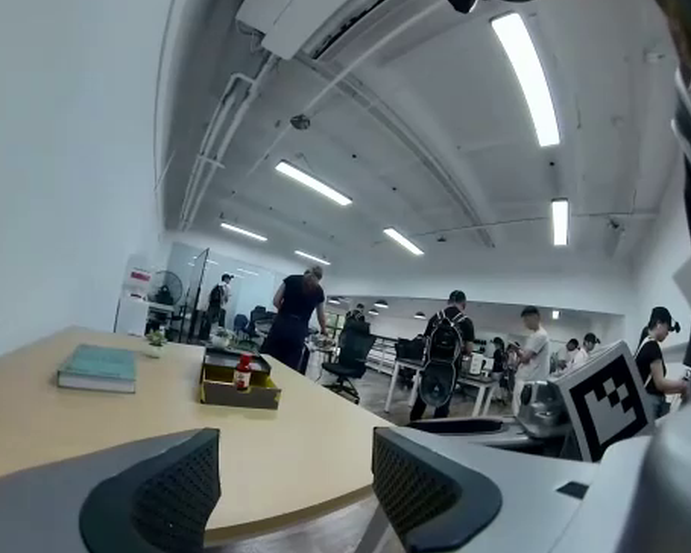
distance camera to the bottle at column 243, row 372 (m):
0.54
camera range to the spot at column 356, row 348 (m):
3.30
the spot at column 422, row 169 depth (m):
3.63
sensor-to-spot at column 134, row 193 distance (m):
1.35
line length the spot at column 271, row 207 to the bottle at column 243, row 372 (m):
5.73
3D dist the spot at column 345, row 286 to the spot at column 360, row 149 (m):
3.51
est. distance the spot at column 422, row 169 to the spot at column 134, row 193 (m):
3.81
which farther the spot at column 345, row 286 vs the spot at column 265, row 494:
spot at column 345, row 286
